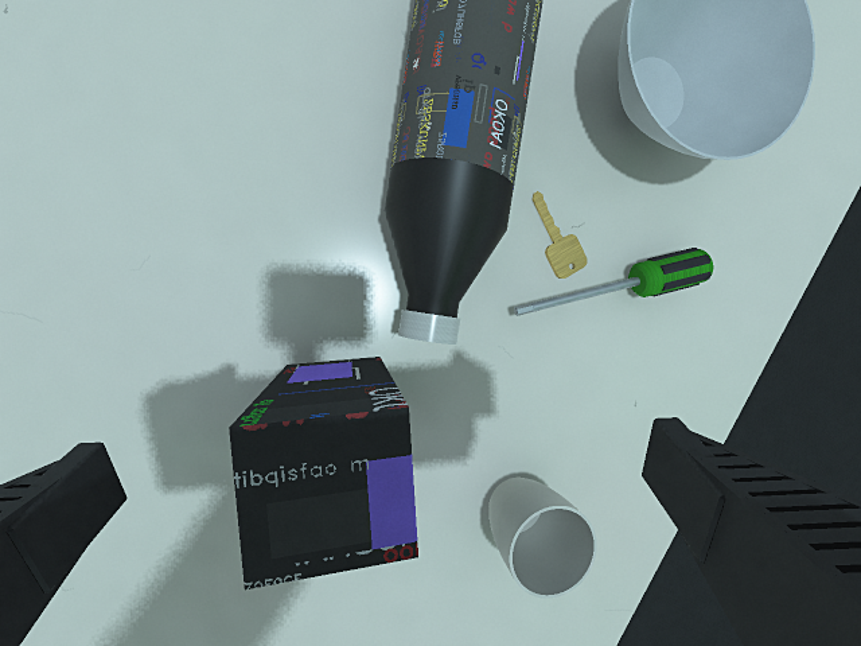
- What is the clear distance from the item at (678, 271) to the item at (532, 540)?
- 96 mm
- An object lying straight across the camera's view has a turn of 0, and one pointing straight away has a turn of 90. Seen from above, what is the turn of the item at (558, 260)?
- 61 degrees
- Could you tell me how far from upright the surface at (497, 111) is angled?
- 73 degrees
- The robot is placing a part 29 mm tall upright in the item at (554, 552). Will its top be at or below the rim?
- yes
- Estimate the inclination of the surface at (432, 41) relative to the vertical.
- 44 degrees
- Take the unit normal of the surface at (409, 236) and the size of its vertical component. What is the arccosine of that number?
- 55 degrees
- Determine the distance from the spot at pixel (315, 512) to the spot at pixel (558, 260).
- 195 mm
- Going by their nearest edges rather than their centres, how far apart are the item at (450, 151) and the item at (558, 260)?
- 33 mm
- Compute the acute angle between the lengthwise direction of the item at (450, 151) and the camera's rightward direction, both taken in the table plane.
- 81 degrees
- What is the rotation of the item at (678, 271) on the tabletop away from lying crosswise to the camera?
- 13 degrees
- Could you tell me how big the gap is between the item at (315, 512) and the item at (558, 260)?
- 117 mm
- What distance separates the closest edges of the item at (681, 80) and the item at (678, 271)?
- 54 mm
